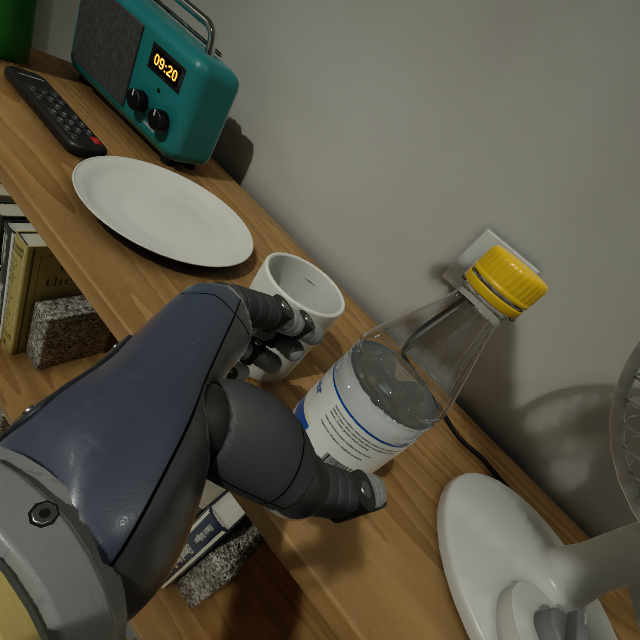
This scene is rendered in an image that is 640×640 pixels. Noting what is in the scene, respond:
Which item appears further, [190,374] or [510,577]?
[510,577]

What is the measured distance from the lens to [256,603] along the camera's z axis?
1.749ft

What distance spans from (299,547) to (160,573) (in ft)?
0.637

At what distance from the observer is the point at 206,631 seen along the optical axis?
1.568 ft

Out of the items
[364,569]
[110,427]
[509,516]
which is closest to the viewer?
[110,427]

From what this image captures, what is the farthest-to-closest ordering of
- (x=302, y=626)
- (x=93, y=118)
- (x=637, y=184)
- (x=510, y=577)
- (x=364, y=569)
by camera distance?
(x=302, y=626), (x=93, y=118), (x=637, y=184), (x=510, y=577), (x=364, y=569)

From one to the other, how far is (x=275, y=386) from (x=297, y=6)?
22.34 inches

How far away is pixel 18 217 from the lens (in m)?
0.523

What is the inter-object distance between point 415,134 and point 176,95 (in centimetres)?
32.4

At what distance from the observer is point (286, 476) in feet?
0.340

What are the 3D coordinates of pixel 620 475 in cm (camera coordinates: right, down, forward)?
(20.7, 10.7, 23.9)

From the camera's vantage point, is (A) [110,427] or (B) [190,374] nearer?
(A) [110,427]

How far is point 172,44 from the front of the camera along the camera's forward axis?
0.444 metres

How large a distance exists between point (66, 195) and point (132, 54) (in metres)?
0.266

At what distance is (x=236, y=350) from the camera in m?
0.119

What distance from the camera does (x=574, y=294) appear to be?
422 mm

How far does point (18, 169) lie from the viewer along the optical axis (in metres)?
0.336

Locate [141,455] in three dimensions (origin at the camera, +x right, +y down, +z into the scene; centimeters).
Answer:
(-3.6, 2.7, 7.0)

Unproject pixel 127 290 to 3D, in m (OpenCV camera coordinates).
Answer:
(-0.170, -0.026, 0.307)

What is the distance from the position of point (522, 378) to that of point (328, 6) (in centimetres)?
59.2

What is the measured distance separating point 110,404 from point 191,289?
63 millimetres

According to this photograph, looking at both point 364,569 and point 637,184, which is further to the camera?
point 637,184

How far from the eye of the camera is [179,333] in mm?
101
